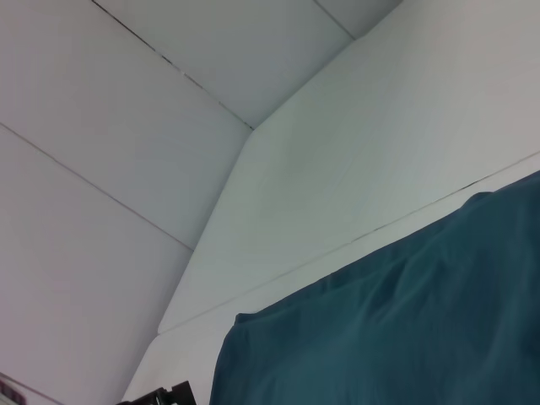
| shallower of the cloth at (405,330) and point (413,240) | the cloth at (405,330) |
